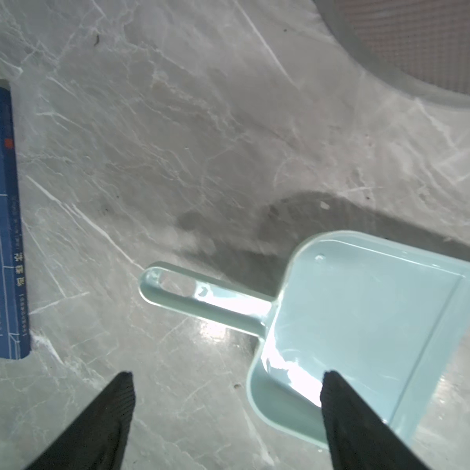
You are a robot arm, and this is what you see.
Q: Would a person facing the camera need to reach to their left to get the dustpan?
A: yes
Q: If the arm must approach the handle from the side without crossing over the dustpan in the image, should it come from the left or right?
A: left
